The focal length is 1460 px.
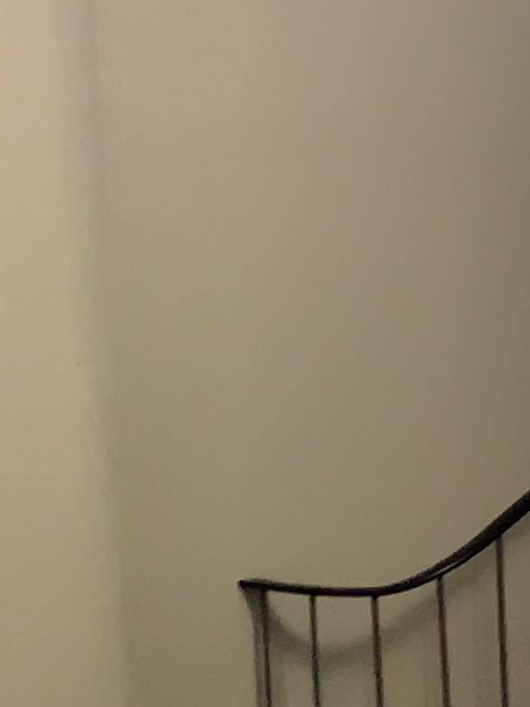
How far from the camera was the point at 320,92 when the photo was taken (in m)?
3.37

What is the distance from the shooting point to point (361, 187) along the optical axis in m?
3.42

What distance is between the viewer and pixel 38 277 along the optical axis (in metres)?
2.66

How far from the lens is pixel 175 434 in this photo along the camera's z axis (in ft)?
10.4

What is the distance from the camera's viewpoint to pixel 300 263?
333 cm

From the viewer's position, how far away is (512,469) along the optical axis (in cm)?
360

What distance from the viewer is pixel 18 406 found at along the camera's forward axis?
260cm

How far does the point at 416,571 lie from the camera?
10.6 feet

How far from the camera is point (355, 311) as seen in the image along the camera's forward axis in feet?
11.2
